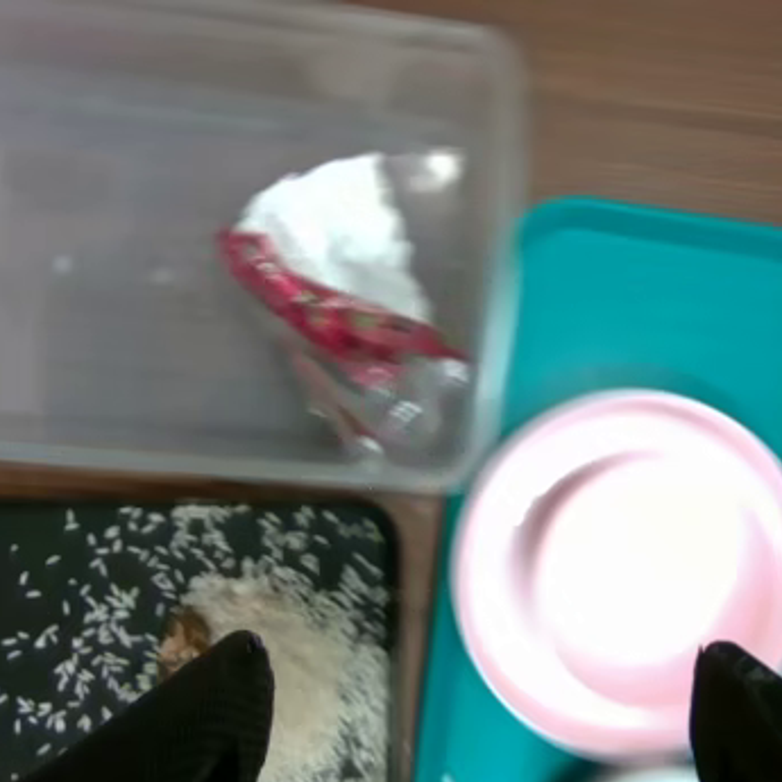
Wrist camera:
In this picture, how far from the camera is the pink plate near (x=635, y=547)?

38.4 cm

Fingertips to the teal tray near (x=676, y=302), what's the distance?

33.5 cm

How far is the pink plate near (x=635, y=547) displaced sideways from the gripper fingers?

7.9 cm to the right

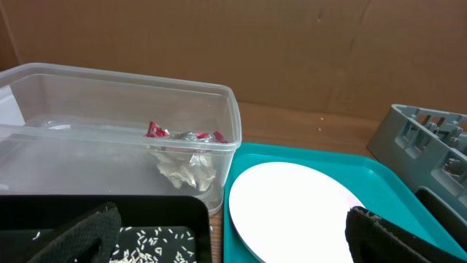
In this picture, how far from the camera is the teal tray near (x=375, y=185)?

40.6 cm

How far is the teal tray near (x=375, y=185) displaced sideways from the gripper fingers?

24.3 cm to the right

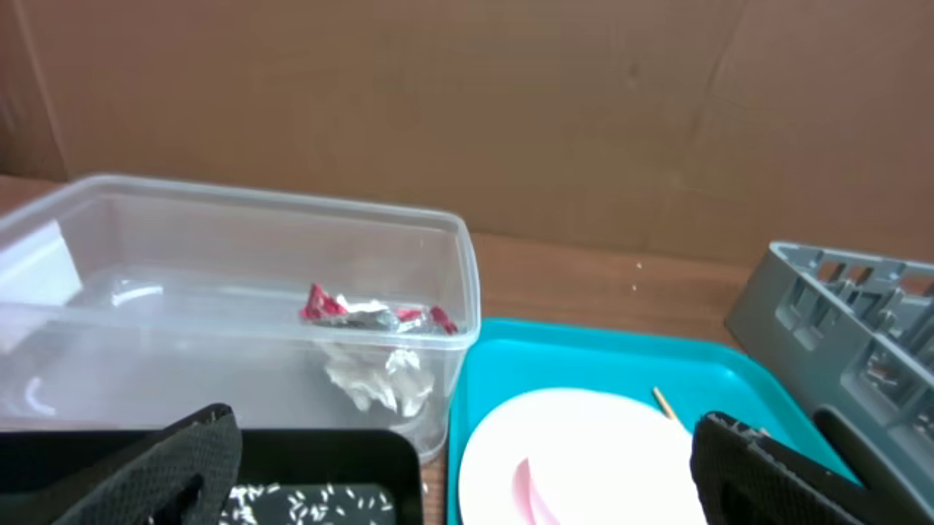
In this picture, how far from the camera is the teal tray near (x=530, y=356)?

43.5 cm

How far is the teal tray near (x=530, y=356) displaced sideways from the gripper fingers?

5.7 cm to the right

